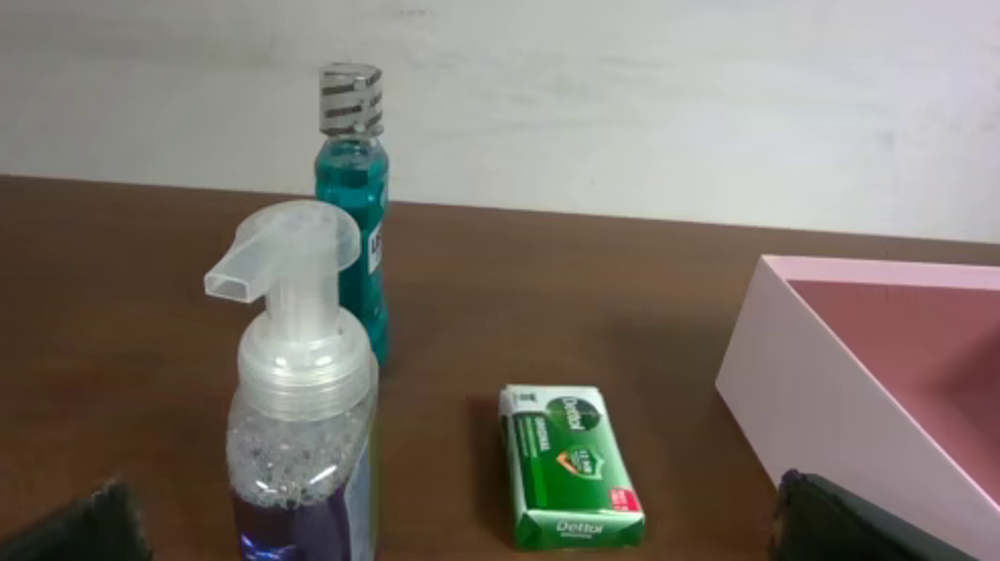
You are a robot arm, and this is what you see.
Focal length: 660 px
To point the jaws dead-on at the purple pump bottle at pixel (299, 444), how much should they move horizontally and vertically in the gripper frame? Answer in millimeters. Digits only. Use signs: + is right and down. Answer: -48, 56
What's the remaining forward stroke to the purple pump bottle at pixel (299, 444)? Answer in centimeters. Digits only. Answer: 8.1
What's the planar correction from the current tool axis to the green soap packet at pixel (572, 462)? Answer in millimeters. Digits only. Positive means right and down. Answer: 50, 141
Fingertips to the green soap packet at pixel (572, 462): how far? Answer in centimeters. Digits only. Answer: 22.7
